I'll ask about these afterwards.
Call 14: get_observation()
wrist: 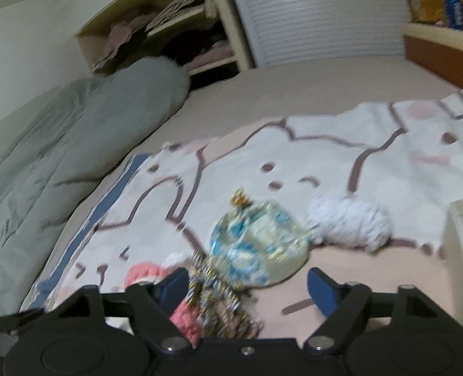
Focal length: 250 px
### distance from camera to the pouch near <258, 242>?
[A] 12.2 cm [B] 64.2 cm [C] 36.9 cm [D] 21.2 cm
D

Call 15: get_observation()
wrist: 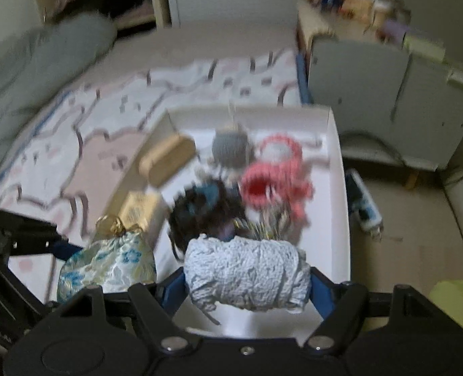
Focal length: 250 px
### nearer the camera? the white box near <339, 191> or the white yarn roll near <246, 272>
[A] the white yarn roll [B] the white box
A

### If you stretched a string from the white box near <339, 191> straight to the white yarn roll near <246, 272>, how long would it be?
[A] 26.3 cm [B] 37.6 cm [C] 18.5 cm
C

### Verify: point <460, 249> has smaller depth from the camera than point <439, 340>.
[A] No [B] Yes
A

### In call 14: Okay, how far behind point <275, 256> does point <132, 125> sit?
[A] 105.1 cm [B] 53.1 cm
B

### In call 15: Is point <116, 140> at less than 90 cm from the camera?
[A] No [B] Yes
B

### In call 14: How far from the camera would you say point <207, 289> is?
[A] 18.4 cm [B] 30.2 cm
A

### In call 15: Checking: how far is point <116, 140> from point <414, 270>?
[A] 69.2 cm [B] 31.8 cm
A

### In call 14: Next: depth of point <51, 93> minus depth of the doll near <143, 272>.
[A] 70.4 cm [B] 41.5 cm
A

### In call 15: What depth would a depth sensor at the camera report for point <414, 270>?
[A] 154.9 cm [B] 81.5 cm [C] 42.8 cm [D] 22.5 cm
C

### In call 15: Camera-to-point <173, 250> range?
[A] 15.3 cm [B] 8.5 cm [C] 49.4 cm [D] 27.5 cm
D

